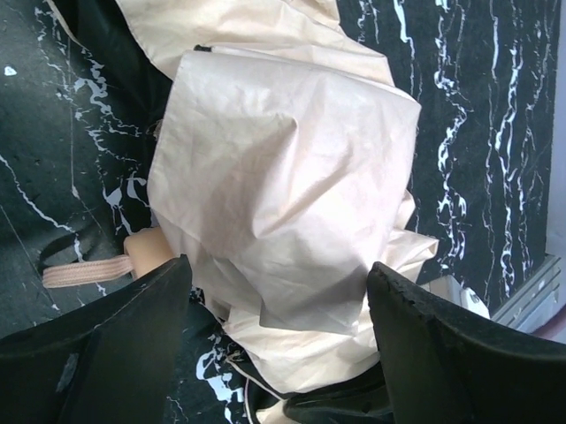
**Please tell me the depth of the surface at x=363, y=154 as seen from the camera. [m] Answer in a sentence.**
The range from the camera to the surface at x=363, y=154 is 0.136 meters.

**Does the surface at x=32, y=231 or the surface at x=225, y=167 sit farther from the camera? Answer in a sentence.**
Of the surface at x=32, y=231 and the surface at x=225, y=167, the camera is farther from the surface at x=32, y=231.

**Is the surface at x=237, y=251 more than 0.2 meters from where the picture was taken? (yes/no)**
no

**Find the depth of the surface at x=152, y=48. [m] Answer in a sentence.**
The z-distance from the camera to the surface at x=152, y=48 is 0.158 meters.

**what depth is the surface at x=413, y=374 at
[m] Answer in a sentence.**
From the look of it, the surface at x=413, y=374 is 0.092 meters from the camera.

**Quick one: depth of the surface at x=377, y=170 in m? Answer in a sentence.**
The z-distance from the camera to the surface at x=377, y=170 is 0.139 meters.

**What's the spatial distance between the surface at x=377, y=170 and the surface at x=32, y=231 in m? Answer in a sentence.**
The surface at x=377, y=170 and the surface at x=32, y=231 are 0.169 meters apart.

